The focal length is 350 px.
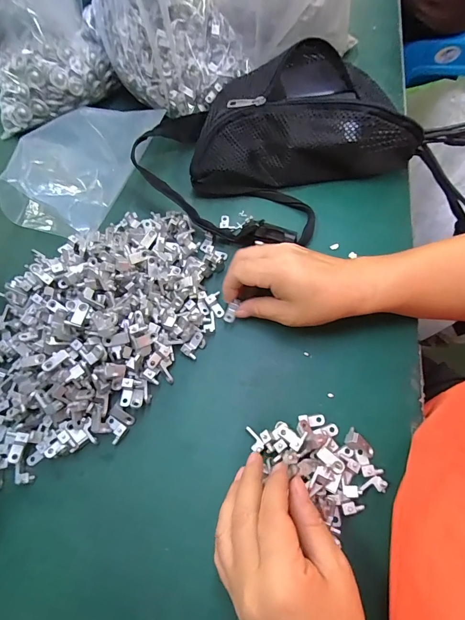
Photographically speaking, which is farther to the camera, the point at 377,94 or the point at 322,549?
the point at 377,94

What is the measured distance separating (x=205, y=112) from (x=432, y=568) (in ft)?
1.60

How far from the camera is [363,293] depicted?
0.29 metres

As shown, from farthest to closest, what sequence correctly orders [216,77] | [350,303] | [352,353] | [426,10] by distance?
[426,10] > [216,77] > [352,353] > [350,303]

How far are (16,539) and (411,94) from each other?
31.70 inches

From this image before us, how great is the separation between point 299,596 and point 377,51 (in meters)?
0.63

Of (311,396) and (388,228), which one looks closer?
(311,396)

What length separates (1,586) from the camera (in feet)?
0.88

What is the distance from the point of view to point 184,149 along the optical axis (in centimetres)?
43.9

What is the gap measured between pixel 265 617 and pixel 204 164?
15.21 inches

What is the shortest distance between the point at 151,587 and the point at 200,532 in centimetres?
5.1

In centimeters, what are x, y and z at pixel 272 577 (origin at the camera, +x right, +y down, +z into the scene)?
(2.2, 14.7, 19.2)

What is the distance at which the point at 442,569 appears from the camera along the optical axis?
193 mm

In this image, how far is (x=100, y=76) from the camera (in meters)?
0.45

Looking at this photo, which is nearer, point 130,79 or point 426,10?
point 130,79

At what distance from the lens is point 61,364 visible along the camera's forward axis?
1.023 ft

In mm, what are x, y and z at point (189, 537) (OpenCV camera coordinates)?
(-34, 178, 272)

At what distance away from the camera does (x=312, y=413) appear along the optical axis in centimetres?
30.8

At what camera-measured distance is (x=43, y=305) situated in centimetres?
34.2

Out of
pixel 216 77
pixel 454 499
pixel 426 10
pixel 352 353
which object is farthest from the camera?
pixel 426 10

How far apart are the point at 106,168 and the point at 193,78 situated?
0.16 meters

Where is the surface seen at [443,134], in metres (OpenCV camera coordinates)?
(0.233, -0.194, 0.385)

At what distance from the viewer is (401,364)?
1.048 feet
